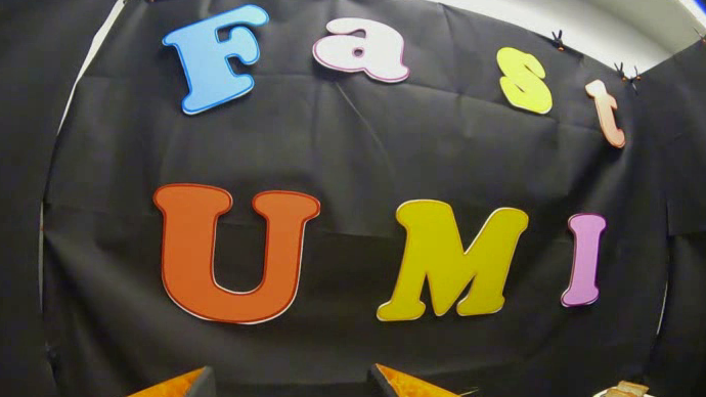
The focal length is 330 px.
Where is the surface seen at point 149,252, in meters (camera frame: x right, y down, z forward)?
(-0.378, 0.109, 0.520)

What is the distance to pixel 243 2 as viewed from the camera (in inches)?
26.40

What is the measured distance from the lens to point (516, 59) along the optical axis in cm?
75.0

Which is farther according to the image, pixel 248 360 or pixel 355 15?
pixel 355 15

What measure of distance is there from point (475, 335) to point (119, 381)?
762 mm

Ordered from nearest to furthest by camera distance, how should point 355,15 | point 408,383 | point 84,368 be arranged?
point 408,383 → point 84,368 → point 355,15

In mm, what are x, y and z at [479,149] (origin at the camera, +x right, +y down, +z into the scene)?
(279, -124, 676)

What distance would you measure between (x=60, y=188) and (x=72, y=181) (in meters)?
0.031

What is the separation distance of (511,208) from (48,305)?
100.9 cm

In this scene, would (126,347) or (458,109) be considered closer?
(126,347)

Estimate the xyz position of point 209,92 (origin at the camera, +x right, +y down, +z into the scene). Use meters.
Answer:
(-0.291, -0.262, 0.610)

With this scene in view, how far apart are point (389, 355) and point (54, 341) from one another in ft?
2.316

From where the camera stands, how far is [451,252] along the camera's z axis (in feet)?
2.069

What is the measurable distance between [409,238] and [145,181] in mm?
534

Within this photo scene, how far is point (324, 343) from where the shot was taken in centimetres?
55.5

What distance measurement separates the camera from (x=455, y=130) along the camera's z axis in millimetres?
675

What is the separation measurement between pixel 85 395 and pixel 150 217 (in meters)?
0.487

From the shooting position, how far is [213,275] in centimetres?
53.9

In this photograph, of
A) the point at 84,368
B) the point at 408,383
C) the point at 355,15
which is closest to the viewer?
the point at 408,383

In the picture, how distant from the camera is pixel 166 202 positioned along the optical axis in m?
0.545

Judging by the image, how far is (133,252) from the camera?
0.507 m

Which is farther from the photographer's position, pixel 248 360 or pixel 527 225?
pixel 527 225

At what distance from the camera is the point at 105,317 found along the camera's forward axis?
0.447m
